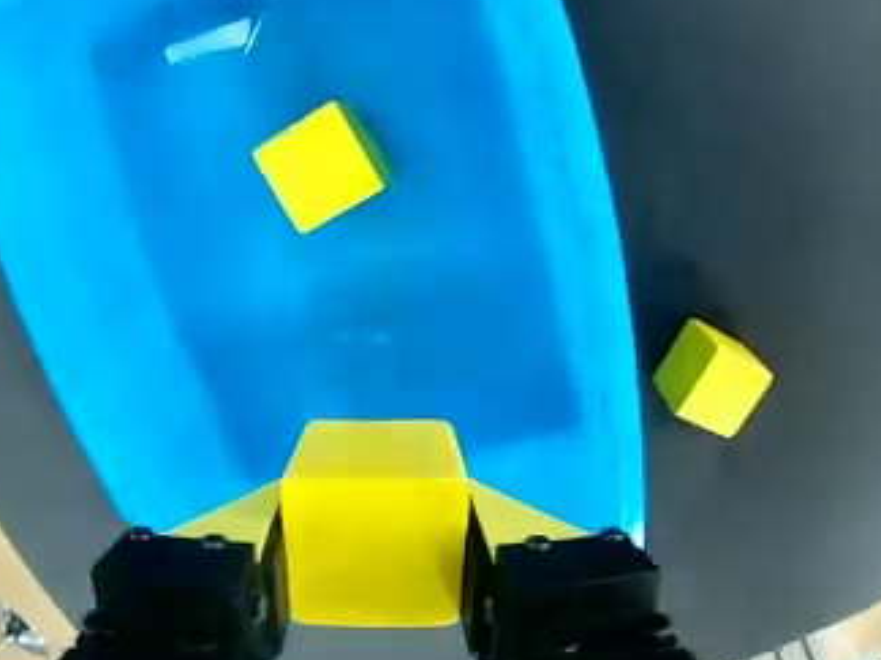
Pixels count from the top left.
Query: Does the yellow cube near (322, 167) fit in 2 in of space side to side? Return a boolean.
Result: True
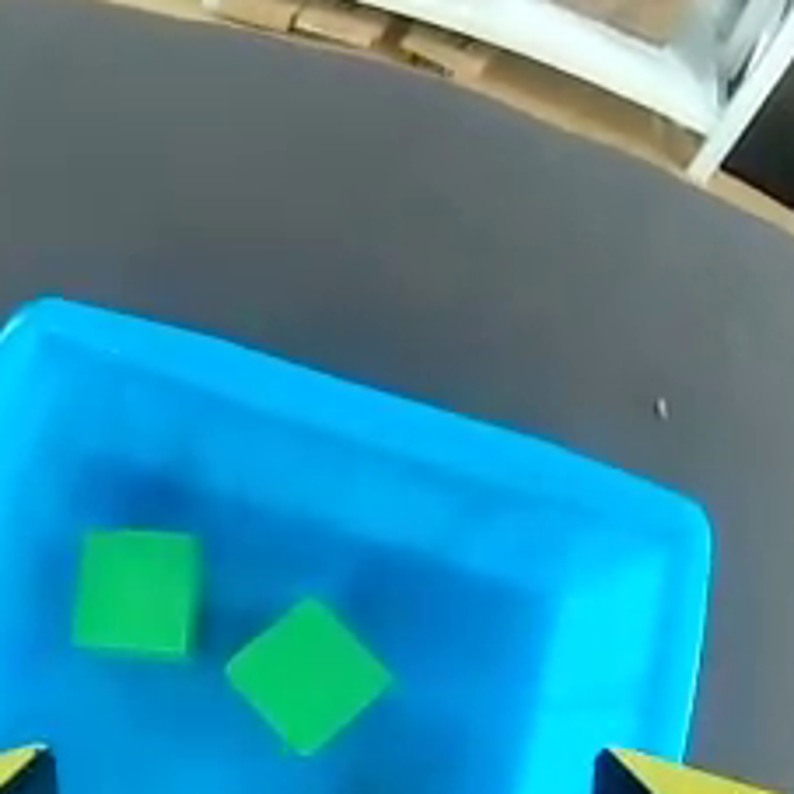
Query: Does the green cube near (309, 673) fit in 0.6 in of space side to side? Return a boolean.
Result: False
